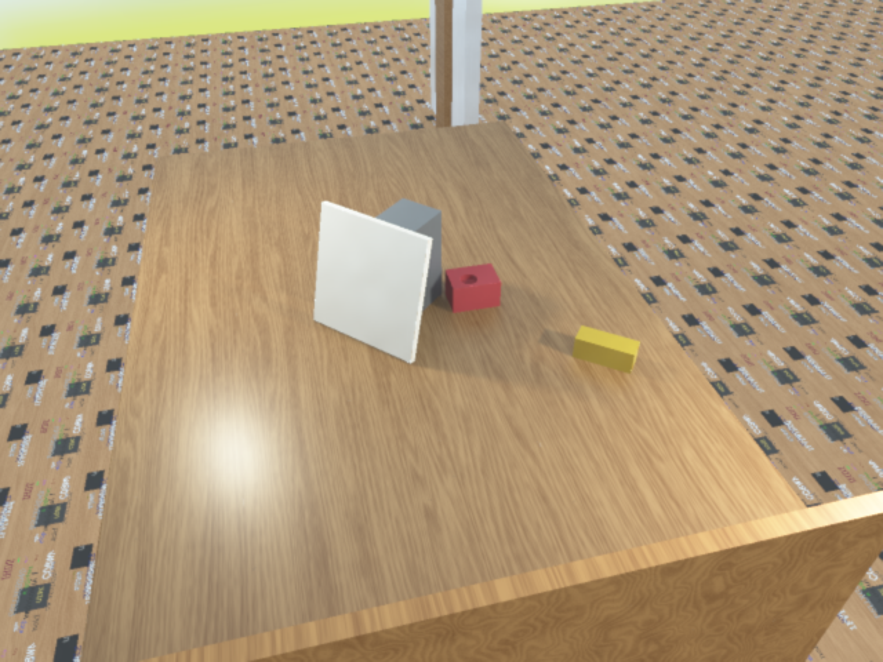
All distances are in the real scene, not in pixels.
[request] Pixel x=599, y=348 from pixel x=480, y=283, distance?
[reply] around 19.6 cm
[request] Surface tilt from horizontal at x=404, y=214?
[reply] around 0 degrees
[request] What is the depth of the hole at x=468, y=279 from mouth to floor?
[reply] around 0.9 cm
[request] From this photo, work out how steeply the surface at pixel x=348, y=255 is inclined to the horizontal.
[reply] around 75 degrees
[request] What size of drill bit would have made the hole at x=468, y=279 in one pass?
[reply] around 2.5 cm
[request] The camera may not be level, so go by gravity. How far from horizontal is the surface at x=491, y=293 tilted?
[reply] around 90 degrees
